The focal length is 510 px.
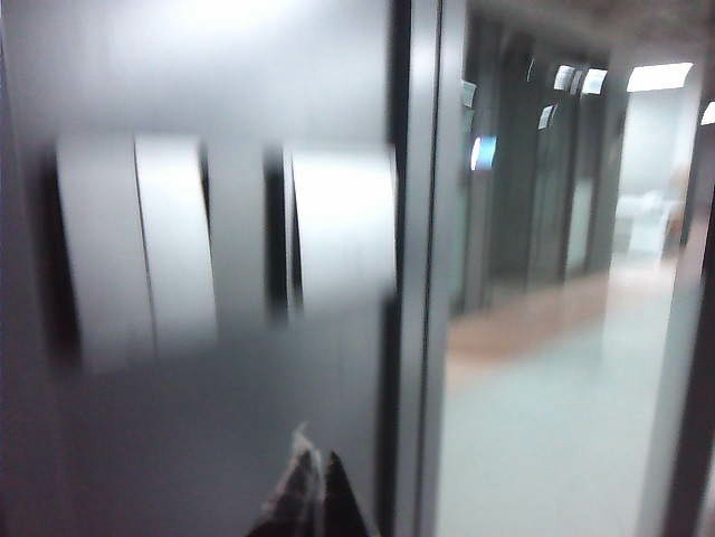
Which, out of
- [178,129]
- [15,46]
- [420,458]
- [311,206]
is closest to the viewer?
[15,46]

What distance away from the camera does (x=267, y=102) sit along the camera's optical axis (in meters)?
0.240

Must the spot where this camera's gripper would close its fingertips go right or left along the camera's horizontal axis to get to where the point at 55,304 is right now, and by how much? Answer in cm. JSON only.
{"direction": "left", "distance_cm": 11.0}

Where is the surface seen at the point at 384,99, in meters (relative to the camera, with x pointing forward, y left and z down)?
(0.291, -0.010, -0.098)

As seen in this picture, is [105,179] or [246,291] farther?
[246,291]

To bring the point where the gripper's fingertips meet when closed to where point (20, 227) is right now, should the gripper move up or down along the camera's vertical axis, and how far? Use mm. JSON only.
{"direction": "up", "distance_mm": 53}

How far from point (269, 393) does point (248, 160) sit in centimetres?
12.5

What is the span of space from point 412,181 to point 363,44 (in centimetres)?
8.2

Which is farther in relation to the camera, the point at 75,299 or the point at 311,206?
the point at 311,206

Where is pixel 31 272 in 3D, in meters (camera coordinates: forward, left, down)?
(0.187, 0.123, 0.001)

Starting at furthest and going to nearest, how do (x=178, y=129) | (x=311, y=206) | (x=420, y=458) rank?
(x=420, y=458), (x=311, y=206), (x=178, y=129)

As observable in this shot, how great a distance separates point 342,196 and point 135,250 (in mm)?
110

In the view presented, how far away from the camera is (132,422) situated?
22.6cm

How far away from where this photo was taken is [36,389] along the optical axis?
0.641ft

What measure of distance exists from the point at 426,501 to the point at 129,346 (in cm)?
28.3

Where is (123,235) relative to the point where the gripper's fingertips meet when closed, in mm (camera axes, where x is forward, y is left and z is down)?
(107, 87, -52)

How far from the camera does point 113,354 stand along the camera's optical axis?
0.212 m

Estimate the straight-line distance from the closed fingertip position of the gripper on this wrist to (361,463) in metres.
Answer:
0.266

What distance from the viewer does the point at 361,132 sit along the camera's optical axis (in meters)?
0.283

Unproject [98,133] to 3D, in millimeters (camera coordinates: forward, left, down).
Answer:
(192, 101, -51)

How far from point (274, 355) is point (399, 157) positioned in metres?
0.136

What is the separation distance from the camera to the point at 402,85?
0.983ft

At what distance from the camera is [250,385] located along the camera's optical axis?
267 mm

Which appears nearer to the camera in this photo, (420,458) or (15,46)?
(15,46)

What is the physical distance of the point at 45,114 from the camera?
18.1 centimetres

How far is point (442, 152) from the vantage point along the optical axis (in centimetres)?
32.5

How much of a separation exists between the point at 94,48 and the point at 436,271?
230 mm
